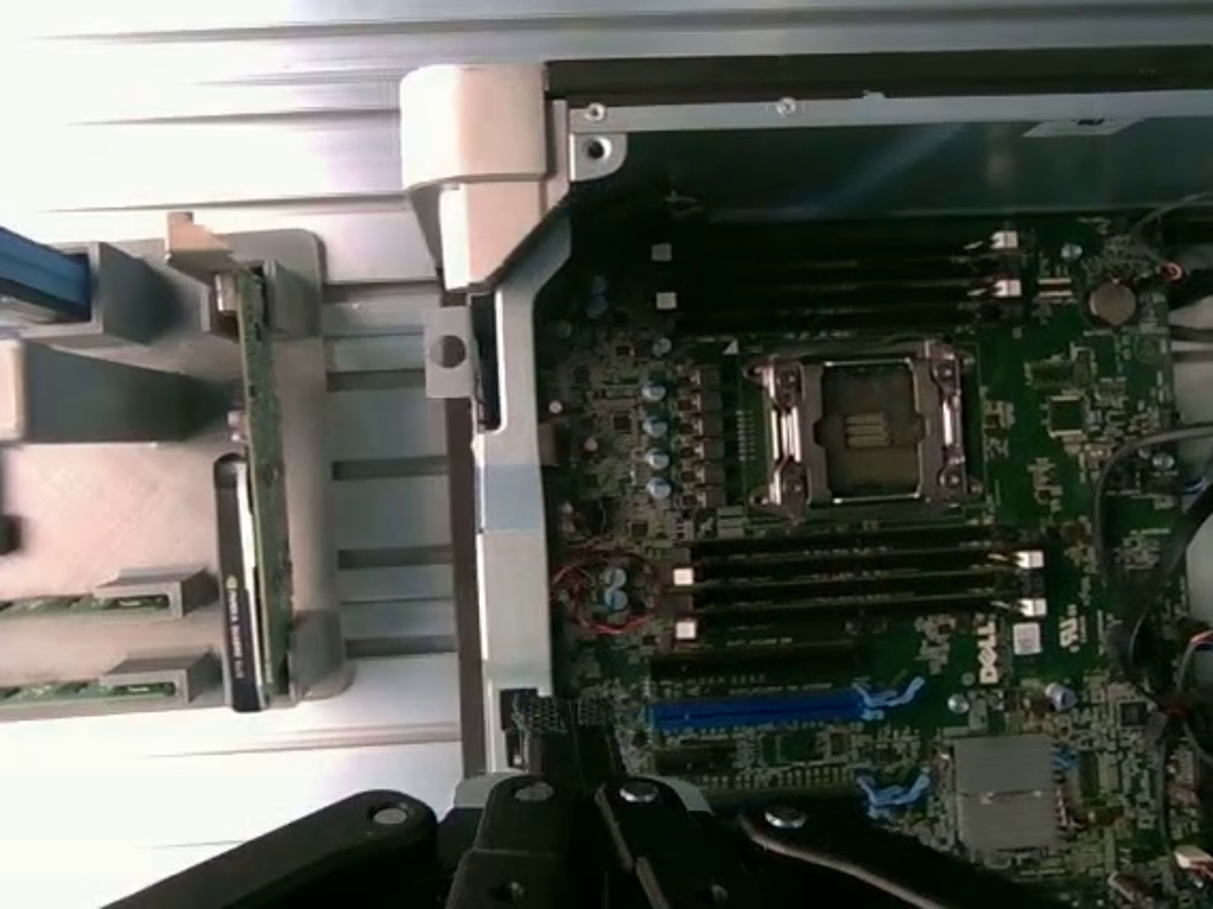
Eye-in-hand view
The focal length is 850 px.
From the viewpoint of this photo, the motherboard is 36.4 cm away.
The breadth of the square silver processor chip at x=1006, y=775 is about 4.4 cm.
In the real scene, the motherboard at x=831, y=439 and the square silver processor chip at x=1006, y=775 are separated by 16.1 cm, point to point.
